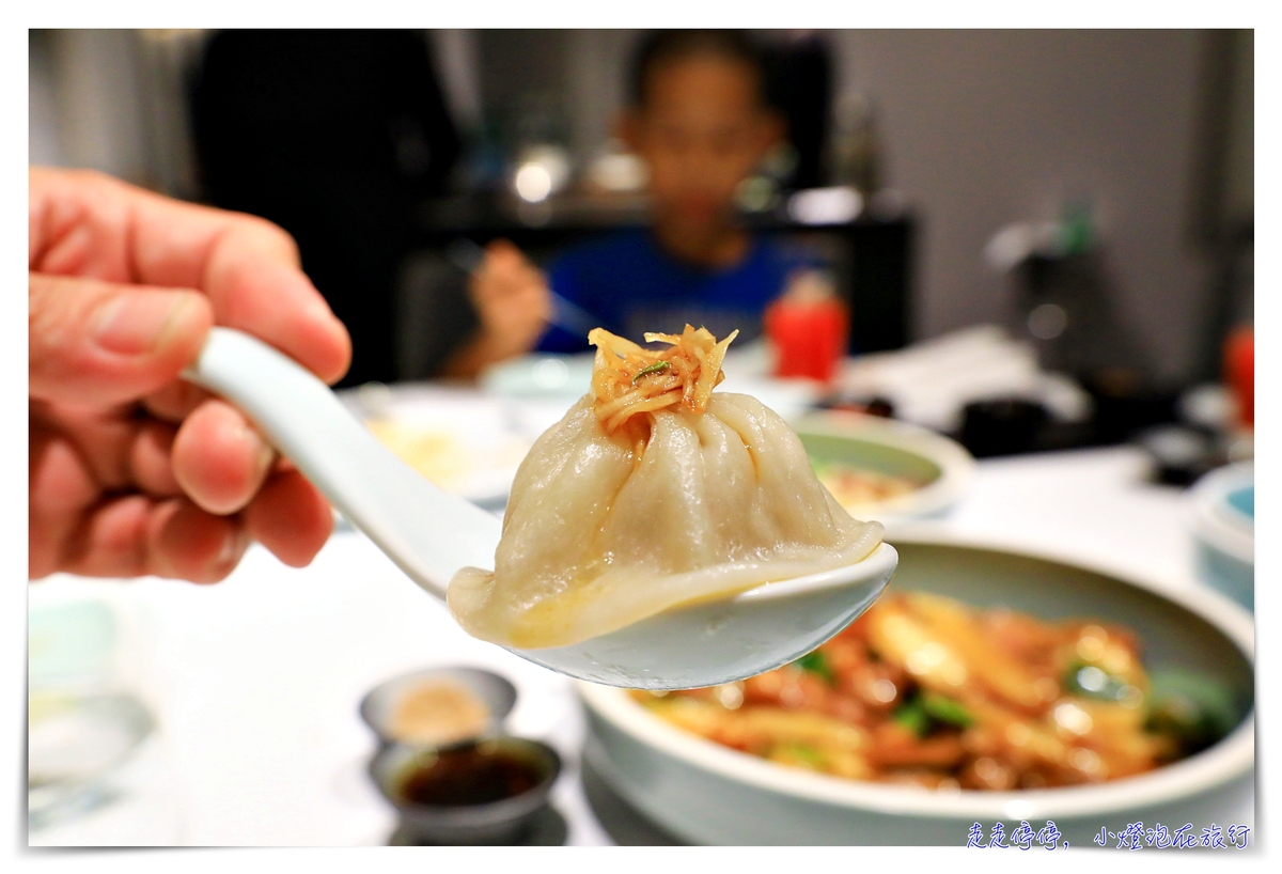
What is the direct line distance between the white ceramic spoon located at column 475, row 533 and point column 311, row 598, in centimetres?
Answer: Roughly 7.2 centimetres.
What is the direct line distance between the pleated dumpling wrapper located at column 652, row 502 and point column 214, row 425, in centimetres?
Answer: Roughly 12.5 centimetres.
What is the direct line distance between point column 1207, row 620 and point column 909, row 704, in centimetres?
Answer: Roughly 7.5 centimetres.
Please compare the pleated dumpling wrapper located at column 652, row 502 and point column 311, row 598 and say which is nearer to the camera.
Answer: The pleated dumpling wrapper located at column 652, row 502.
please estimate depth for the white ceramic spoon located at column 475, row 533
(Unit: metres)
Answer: Roughly 0.229 metres.
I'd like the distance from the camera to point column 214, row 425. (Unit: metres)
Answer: Roughly 0.260 metres.
